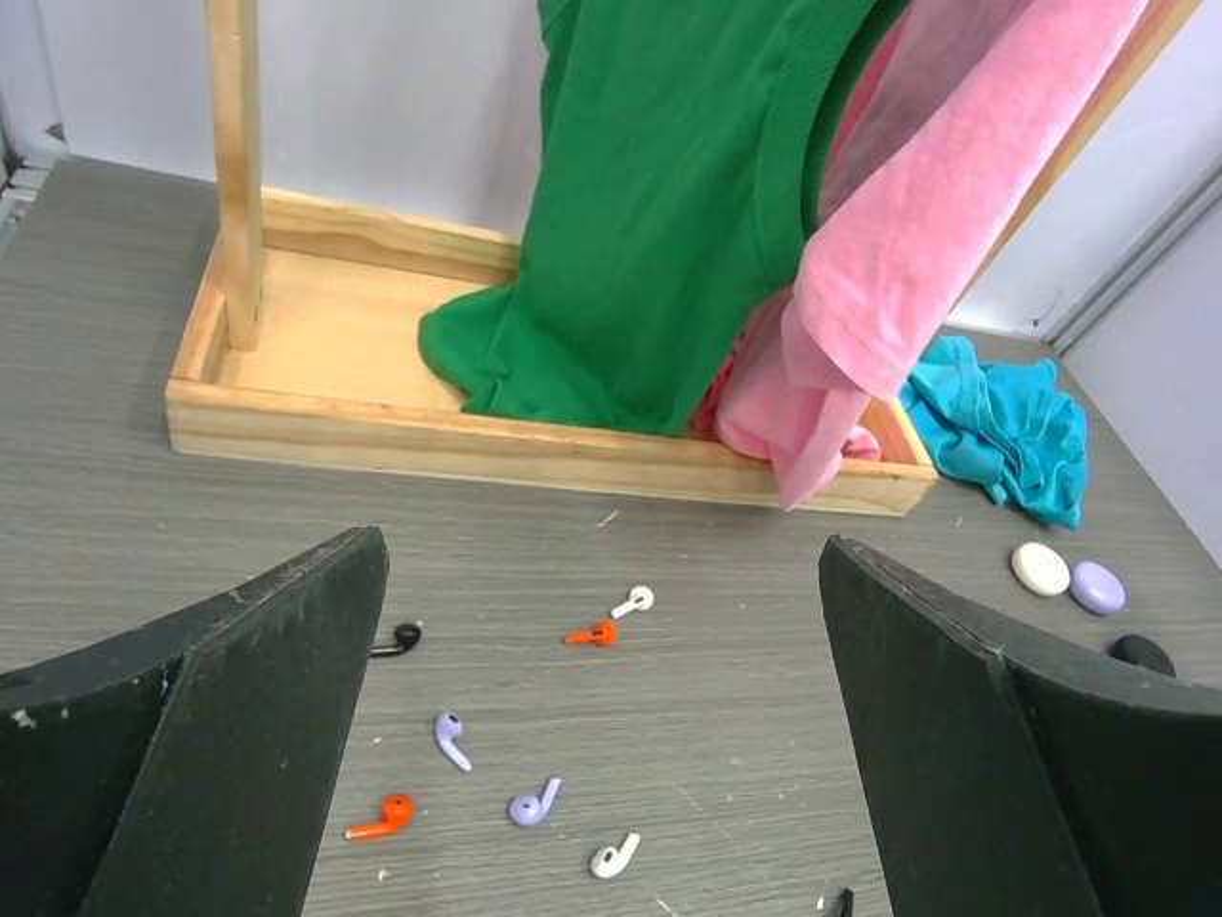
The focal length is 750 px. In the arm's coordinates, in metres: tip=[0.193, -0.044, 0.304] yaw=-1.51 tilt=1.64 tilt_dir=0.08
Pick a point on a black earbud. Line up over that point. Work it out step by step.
Black earbud: at (409, 635)
Going straight down, the gripper lands at: (412, 903)
Offset right in the image ≈ -0.027 m
Offset up in the image ≈ 0.134 m
Image right, in the arm's axes = (cos(yaw), sin(yaw)) = (cos(-1.51), sin(-1.51)) = (0.061, -0.998)
Image up, in the arm's axes = (-sin(yaw), cos(yaw)) = (0.998, 0.061)
Move = offset right * image right + offset up * image up = -0.027 * (0.061, -0.998) + 0.134 * (0.998, 0.061) = (0.132, 0.035) m
New position = tip + move = (0.193, -0.044) + (0.132, 0.035) = (0.325, -0.009) m
Length of the move = sqrt(0.132^2 + 0.035^2) = 0.137 m
Lined up before moving (within 0.02 m)? 0.137 >= 0.02, so no
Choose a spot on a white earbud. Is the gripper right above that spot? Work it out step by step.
White earbud: at (608, 860)
Going straight down, the gripper lands at: (412, 903)
Offset right in the image ≈ 0.096 m
Offset up in the image ≈ 0.026 m
Image right, in the arm's axes = (cos(yaw), sin(yaw)) = (cos(-1.51), sin(-1.51)) = (0.061, -0.998)
Image up, in the arm's axes = (-sin(yaw), cos(yaw)) = (0.998, 0.061)
Move = offset right * image right + offset up * image up = 0.096 * (0.061, -0.998) + 0.026 * (0.998, 0.061) = (0.032, -0.094) m
New position = tip + move = (0.193, -0.044) + (0.032, -0.094) = (0.225, -0.138) m
Length of the move = sqrt(0.032^2 + (-0.094)^2) = 0.099 m
Lined up (within 0.02 m)? 0.099 >= 0.02, so no
